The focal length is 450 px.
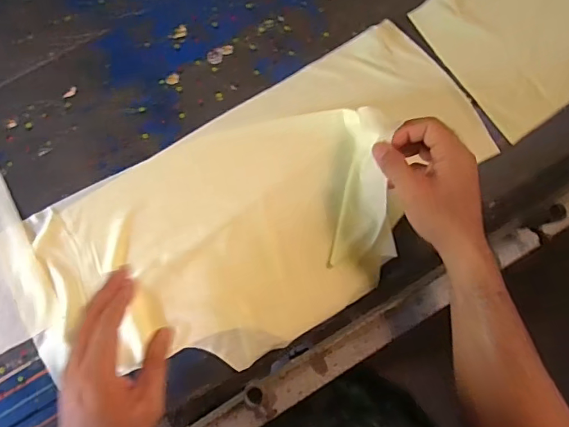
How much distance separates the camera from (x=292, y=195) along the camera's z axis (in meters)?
0.509

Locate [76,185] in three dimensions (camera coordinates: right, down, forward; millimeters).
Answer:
(-243, -32, 505)

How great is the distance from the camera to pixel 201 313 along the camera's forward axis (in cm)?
48.6

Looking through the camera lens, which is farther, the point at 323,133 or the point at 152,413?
the point at 323,133

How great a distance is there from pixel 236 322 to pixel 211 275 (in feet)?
0.190

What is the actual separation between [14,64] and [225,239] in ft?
1.113

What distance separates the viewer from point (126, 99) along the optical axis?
530 mm

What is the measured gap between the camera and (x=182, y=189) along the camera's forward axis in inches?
19.99

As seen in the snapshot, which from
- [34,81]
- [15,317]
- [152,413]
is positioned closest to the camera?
[152,413]

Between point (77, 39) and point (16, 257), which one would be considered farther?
point (77, 39)

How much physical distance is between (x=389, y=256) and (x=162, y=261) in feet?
0.840

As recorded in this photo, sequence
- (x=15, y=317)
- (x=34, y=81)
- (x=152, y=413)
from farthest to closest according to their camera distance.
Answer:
1. (x=34, y=81)
2. (x=15, y=317)
3. (x=152, y=413)

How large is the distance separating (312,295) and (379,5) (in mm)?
374

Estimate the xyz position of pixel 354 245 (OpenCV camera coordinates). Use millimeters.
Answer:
(77, 36, 511)

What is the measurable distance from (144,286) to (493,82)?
487 mm

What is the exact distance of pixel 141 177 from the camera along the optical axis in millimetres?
507

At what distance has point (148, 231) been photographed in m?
0.496

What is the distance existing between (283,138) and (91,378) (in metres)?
0.319

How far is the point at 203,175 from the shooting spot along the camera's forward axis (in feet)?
1.674

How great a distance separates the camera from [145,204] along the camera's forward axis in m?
0.503

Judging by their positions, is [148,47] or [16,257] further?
[148,47]

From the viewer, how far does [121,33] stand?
545 millimetres

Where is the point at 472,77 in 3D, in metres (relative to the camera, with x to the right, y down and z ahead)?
(0.232, -0.169, 0.585)
